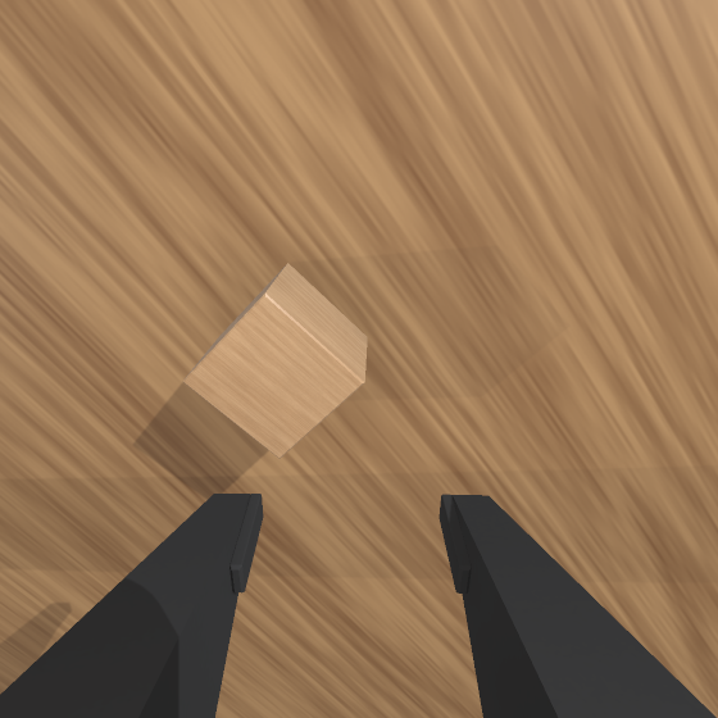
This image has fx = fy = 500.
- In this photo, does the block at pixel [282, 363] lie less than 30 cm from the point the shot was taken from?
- yes
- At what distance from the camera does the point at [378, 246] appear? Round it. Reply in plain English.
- The depth of the point at [378, 246] is 22 cm.
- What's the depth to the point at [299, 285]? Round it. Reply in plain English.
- The distance between the lens and the point at [299, 285] is 21 cm.
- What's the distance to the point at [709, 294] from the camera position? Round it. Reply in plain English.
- Along the camera's viewing axis, the point at [709, 294] is 22 cm out.
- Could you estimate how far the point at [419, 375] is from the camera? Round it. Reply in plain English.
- The distance from the camera to the point at [419, 375] is 24 cm.
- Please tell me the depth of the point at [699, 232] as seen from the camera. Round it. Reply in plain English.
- The distance between the lens and the point at [699, 232] is 21 cm.
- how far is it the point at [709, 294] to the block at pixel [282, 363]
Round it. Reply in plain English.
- The straight-line distance between the point at [709, 294] and the block at pixel [282, 363] is 19 cm.
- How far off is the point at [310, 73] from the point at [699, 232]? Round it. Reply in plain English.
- Straight-line distance, the point at [699, 232] to the point at [310, 73]: 17 cm.
